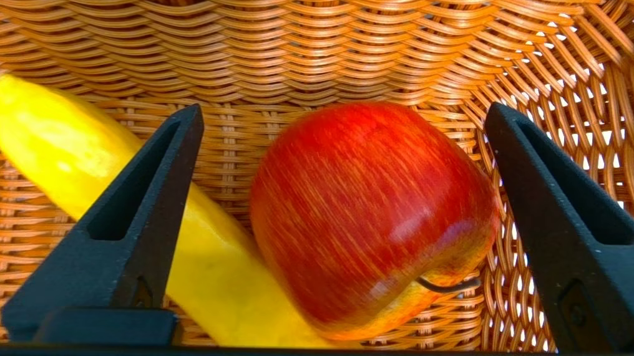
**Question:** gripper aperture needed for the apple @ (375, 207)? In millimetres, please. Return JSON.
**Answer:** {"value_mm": 71}

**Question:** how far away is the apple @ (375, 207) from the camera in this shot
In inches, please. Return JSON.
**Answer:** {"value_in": 4.6}

